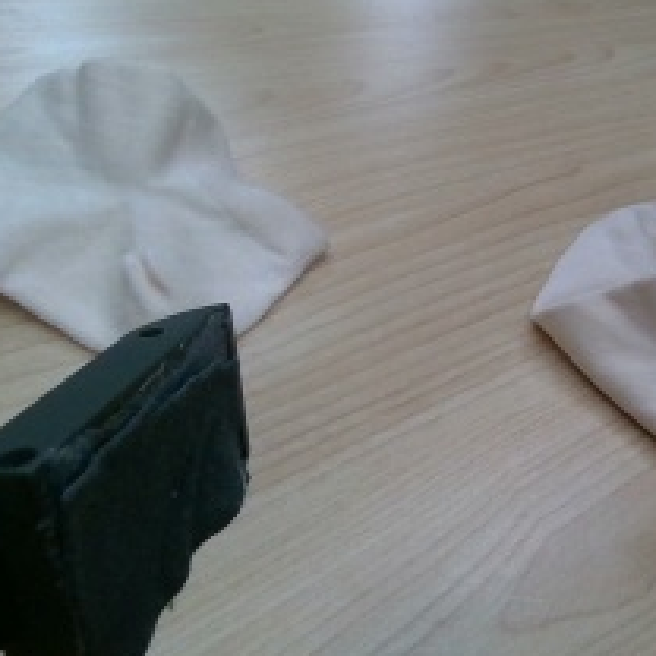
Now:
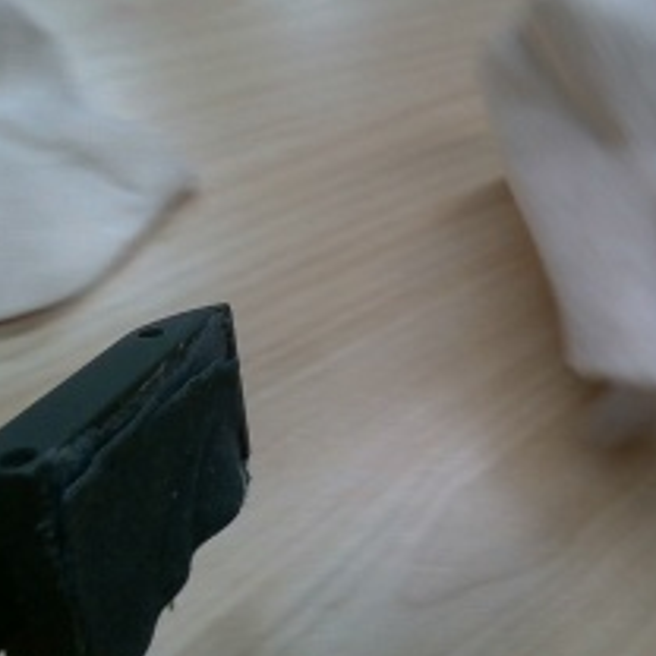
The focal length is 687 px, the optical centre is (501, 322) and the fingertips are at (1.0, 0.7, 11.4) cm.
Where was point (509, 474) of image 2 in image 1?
[598, 521]
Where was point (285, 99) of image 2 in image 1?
[402, 177]
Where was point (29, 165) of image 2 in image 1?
[201, 229]
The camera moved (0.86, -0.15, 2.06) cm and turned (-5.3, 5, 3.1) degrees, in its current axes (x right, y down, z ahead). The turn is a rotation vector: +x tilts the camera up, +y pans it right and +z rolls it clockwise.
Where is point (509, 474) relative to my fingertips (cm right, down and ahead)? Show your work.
Same point in image 1: (598, 521)
Lens distortion: small
Without the rotation = (598, 521) rotated by (5.3, -5, -3.1) degrees = (545, 449)
Parallax in x = 545 − 509 = 36 px
Pixels from centre = 545 − 501 = 44 px
Depth = (focal length × move right − pixels from centre × move ahead) / parallax = (687 × 0.86 − 44 × 2.06) / 36 = (590.82 − 90.64) / 36 = 500.18 / 36 = 13.9 cm
Right of the camera = (x − centre x) × depth / focal length = (509 − 501) × 13.9 / 687 = 0.2 cm
Down from the camera = (y − centre y) × depth / focal length = (474 − 322) × 13.9 / 687 = 3.1 cm
From the fingertips = (right, down, depth) − fingertips = (0.2, 3.1, 13.9) − (1.0, 0.7, 11.4) = (-0.8, 2.4, 2.5) cm
If I closed now, would that point be between the fingertips? no
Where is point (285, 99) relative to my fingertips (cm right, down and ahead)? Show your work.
Same point in image 1: (402, 177)
Lens distortion: small
Without the rotation = (402, 177) rotated by (5.3, -5, -3.1) degrees = (327, 113)
Parallax in x = 327 − 285 = 42 px
Pixels from centre = 327 − 501 = -174 px
Depth = (focal length × move right − pixels from centre × move ahead) / parallax = (687 × 0.86 − (-174) × 2.06) / 42 = (590.82 − (-358.44)) / 42 = 949.26 / 42 = 22.6 cm
Right of the camera = (x − centre x) × depth / focal length = (285 − 501) × 22.6 / 687 = -7.1 cm
Down from the camera = (y − centre y) × depth / focal length = (99 − 322) × 22.6 / 687 = -7.3 cm
From the fingertips = (right, down, depth) − fingertips = (-7.1, -7.3, 22.6) − (1.0, 0.7, 11.4) = (-8.1, -8.0, 11.2) cm
If I closed now, would that point be between the fingertips? no
